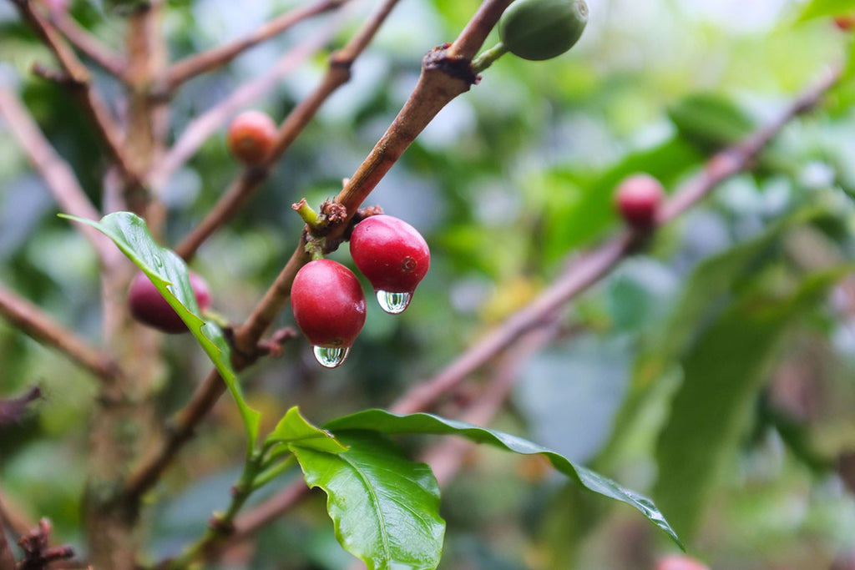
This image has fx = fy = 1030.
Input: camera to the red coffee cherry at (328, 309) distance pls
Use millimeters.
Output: roughly 166 millimeters
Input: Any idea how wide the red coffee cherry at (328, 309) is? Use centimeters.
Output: roughly 1 centimeter
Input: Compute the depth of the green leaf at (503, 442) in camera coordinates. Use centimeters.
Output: roughly 17 centimeters
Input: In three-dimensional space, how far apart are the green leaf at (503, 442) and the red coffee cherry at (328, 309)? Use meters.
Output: roughly 0.04 meters
